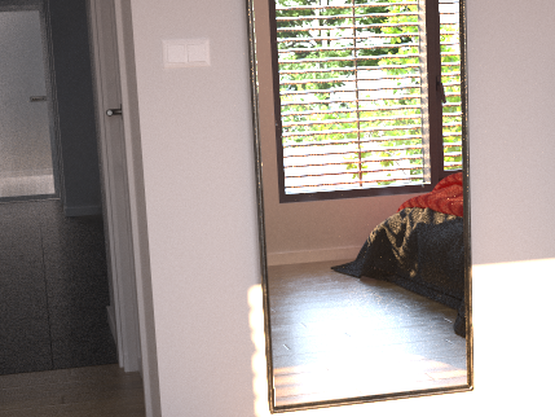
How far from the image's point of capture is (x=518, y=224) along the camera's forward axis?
12.2 feet

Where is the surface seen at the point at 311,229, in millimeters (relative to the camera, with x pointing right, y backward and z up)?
(104, -3545, -67)

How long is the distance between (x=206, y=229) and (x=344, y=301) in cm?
49

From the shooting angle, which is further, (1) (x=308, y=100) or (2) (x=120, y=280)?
(2) (x=120, y=280)

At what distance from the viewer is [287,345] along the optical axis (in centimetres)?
356

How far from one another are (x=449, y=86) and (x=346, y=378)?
973 millimetres

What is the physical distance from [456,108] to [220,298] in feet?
3.10

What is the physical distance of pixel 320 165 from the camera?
3530mm

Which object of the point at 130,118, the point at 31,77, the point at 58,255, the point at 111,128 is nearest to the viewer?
the point at 130,118

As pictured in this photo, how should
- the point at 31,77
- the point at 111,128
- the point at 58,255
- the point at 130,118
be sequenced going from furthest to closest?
the point at 31,77 > the point at 58,255 > the point at 111,128 > the point at 130,118

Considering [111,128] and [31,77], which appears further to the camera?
[31,77]

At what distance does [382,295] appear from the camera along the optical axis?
3615 mm

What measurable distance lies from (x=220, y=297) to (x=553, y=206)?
3.69 feet

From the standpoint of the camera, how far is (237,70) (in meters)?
3.46

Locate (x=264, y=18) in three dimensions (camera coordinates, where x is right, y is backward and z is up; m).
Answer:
(-0.04, -3.45, 0.56)

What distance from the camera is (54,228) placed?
32.8ft

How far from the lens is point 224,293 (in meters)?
3.52

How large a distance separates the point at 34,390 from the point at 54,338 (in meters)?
0.95

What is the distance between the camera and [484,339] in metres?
3.72

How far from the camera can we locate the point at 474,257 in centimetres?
368

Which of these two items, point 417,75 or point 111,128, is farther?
point 111,128

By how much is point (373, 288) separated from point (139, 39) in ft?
3.43

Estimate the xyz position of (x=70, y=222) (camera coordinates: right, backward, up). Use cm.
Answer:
(-187, -1041, -13)
